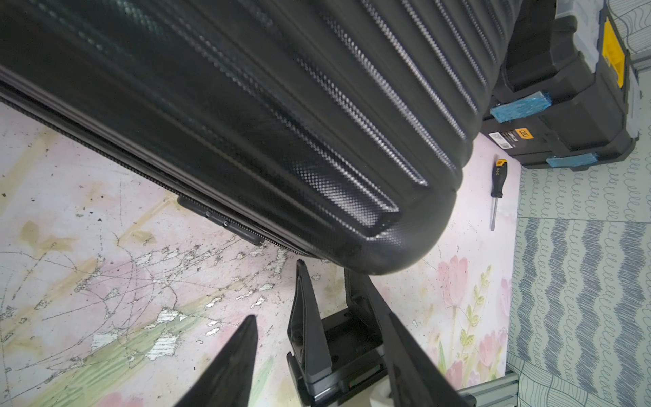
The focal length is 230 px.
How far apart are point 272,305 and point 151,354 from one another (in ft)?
0.431

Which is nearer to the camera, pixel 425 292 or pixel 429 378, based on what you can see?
pixel 429 378

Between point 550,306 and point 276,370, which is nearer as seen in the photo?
point 276,370

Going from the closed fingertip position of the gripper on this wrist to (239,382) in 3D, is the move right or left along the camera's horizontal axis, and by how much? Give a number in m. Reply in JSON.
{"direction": "left", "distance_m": 0.028}

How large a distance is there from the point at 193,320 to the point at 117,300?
7.5 cm

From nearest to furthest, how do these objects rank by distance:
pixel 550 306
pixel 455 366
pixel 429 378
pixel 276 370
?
pixel 429 378 → pixel 276 370 → pixel 455 366 → pixel 550 306

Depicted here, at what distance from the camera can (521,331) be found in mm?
618

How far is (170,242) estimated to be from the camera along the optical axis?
24.8cm

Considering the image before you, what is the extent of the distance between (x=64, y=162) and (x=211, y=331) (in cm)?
21.6

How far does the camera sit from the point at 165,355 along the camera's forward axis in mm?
246

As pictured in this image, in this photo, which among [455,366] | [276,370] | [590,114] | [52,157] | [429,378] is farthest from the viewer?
[455,366]

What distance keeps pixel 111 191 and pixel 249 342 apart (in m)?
0.238

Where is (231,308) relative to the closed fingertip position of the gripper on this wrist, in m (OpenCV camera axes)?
(-0.110, 0.075, 0.181)

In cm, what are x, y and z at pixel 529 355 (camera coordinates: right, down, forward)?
(54.5, 38.4, 59.6)

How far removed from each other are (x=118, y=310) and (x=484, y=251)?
663 mm

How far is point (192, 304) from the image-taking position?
0.258m

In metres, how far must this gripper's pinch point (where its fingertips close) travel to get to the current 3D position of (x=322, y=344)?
0.100

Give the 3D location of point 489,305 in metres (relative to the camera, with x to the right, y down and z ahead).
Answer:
(0.403, 0.240, 0.546)

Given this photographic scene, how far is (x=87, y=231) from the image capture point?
0.218 meters

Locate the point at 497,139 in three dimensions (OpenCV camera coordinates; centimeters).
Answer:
(40.9, -12.8, 53.0)

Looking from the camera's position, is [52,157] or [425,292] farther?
[425,292]

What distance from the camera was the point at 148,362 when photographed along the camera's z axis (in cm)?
23.9

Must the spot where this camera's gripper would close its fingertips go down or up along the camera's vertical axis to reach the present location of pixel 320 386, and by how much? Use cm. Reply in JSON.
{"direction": "down", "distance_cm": 8.3}

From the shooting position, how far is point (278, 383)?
30.3cm

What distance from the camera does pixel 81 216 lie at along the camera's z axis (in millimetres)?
216

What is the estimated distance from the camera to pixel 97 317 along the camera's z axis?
0.724 ft

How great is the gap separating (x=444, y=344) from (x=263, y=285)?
1.340 feet
